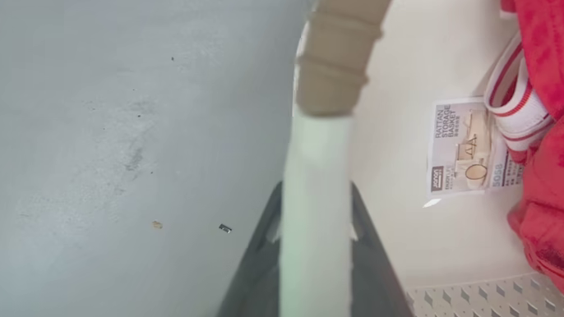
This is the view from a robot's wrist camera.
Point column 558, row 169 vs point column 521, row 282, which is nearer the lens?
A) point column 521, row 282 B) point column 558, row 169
B)
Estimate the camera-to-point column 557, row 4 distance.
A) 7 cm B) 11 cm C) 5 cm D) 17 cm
D)
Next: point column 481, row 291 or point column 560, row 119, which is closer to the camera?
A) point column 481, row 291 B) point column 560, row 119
B)
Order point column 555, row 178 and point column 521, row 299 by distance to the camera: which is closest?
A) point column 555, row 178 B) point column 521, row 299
A)
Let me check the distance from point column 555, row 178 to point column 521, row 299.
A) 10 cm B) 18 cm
A)
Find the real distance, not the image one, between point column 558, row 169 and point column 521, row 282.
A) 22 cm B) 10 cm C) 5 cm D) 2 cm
B)
